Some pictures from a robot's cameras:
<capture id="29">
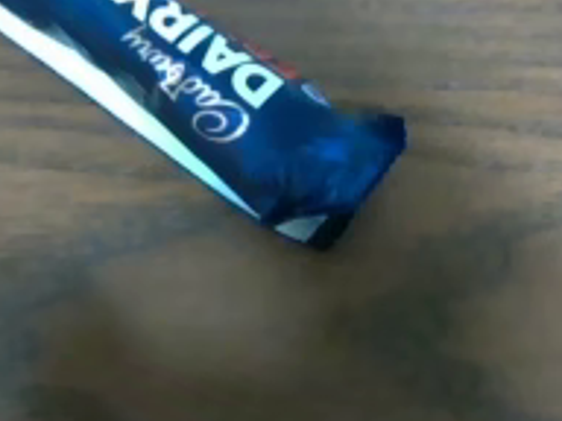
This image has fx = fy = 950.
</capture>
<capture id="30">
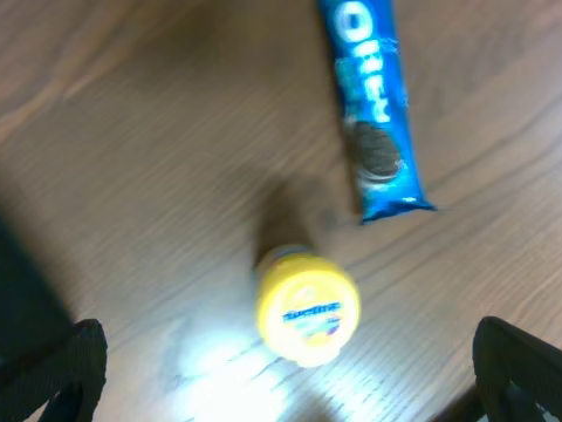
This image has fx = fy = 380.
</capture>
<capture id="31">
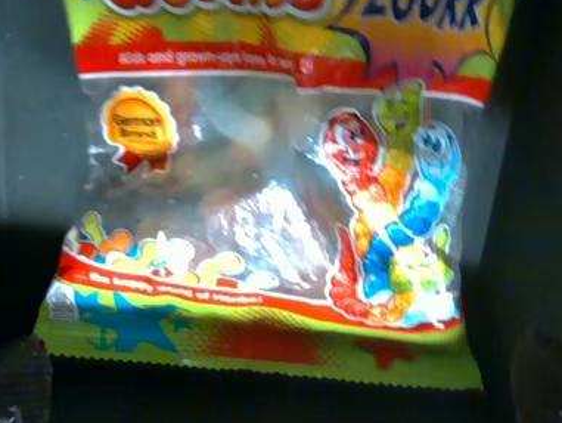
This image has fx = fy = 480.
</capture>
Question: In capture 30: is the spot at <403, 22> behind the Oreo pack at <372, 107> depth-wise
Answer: yes

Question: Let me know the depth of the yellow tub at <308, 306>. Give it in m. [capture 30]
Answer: 0.205 metres

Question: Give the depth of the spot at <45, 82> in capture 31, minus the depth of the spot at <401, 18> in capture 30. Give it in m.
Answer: -0.139 metres

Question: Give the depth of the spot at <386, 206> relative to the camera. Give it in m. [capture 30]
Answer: 0.270 metres

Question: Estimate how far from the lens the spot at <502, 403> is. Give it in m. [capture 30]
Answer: 0.080 metres

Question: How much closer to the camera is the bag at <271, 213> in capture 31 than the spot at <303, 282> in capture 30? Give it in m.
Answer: 0.056 metres

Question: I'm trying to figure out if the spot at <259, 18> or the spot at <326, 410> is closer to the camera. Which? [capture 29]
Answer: the spot at <326, 410>

